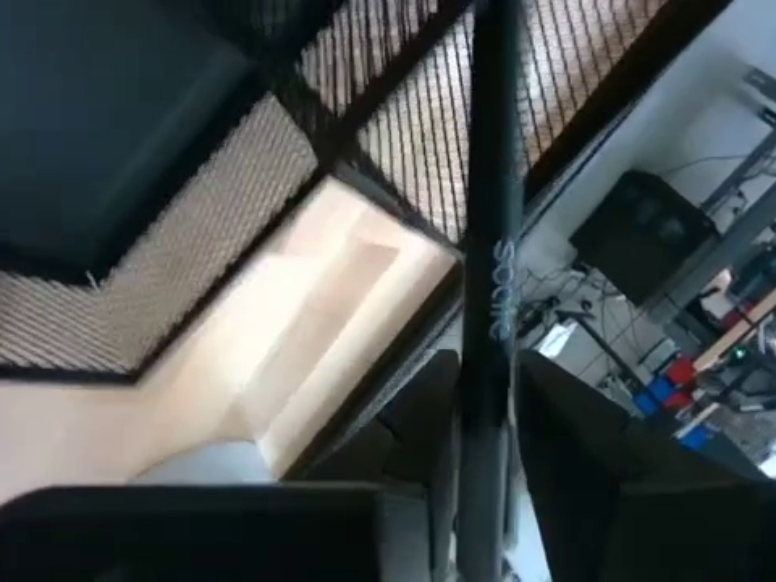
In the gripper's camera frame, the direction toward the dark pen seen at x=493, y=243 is up.
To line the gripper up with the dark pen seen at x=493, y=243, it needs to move 3 mm to the left.
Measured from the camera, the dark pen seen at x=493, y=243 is 88 mm away.
